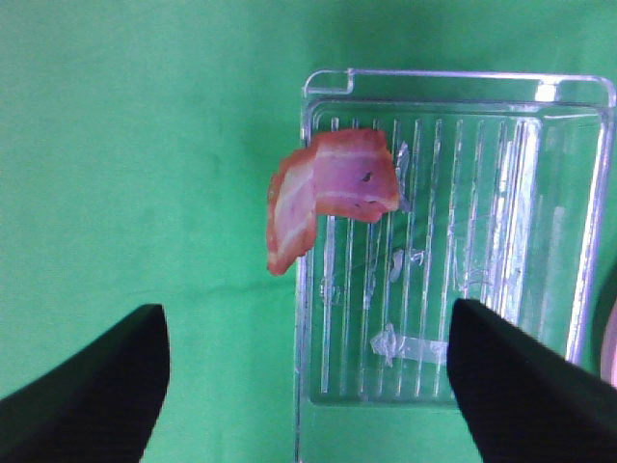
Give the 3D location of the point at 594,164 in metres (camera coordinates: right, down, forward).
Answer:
(0.152, -0.024, 0.253)

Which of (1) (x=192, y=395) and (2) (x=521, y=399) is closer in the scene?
(2) (x=521, y=399)

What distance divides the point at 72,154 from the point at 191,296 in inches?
3.89

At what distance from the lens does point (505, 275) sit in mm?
268

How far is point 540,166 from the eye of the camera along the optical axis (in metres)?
0.26

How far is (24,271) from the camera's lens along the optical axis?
26.7cm

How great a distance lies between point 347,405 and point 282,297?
79mm

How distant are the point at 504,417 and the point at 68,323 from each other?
0.827 ft

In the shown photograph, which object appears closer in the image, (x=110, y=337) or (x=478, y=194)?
(x=110, y=337)

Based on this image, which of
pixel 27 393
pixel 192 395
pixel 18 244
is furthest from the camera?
pixel 192 395

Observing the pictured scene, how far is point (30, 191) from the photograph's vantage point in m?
0.26

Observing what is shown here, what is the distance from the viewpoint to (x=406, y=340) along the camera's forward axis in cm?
27.6

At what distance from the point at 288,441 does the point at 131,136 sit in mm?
201

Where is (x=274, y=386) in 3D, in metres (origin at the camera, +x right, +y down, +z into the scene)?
(-0.019, 0.104, 0.283)

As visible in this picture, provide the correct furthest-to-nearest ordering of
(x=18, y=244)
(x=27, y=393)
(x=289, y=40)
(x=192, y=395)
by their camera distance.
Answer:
1. (x=192, y=395)
2. (x=18, y=244)
3. (x=289, y=40)
4. (x=27, y=393)

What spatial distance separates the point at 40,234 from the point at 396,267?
0.645 feet

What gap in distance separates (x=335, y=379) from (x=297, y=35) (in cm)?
19.4

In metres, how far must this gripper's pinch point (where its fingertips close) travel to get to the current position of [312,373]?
0.17

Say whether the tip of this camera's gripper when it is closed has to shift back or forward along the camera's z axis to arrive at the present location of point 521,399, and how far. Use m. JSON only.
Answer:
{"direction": "back", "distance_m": 0.034}

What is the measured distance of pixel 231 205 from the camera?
0.26 m

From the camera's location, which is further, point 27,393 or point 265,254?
point 265,254

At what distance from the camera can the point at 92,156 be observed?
25.3 cm

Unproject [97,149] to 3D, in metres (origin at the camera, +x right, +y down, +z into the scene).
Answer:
(-0.110, -0.032, 0.252)

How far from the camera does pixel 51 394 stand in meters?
0.08

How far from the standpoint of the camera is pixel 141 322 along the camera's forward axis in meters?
0.10

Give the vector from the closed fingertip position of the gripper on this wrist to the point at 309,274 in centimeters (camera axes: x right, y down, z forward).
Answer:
(0.2, 0.4, 14.7)

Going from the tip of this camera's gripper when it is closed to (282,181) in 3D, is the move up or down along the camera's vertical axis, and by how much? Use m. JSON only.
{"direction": "up", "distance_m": 0.041}
